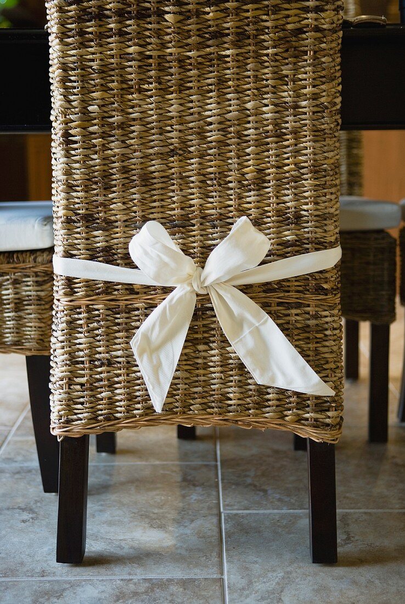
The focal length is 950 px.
- Quick check: width of the bow loop at (235, 253)?
- Approximately 0.06m.
- is the ribbon tail at (163, 341) over 0.036m wide
Yes or no?
- yes
- How long is the braided wicker trim at (205, 424) in actual size?
- close to 0.45m
